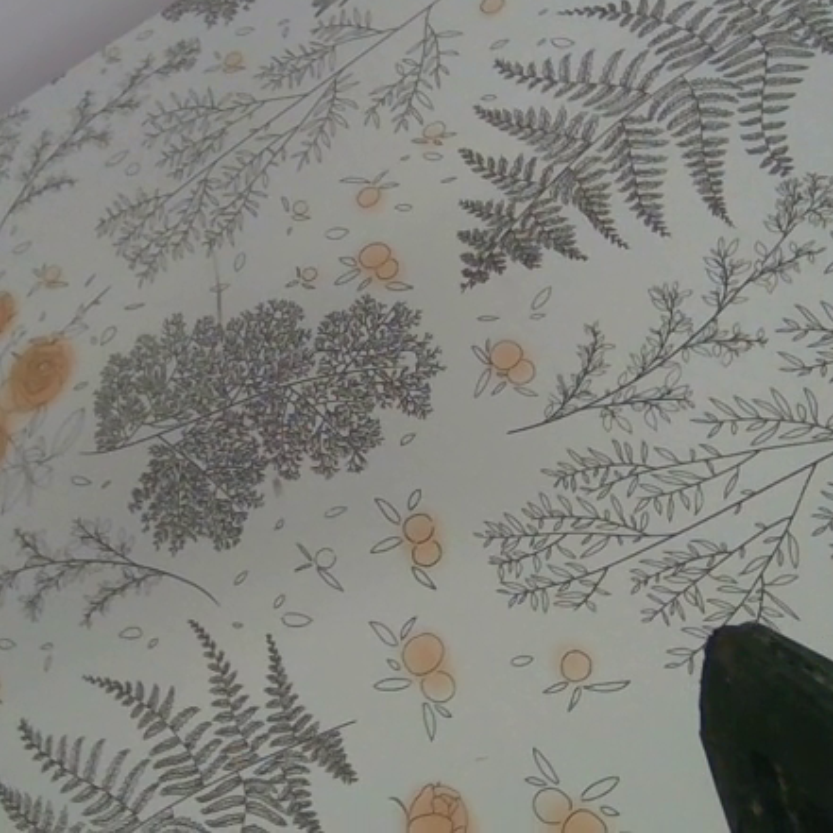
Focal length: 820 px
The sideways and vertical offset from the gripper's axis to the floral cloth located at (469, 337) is 2 inches to the right and 1 inch down.
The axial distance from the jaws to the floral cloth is 7 inches.
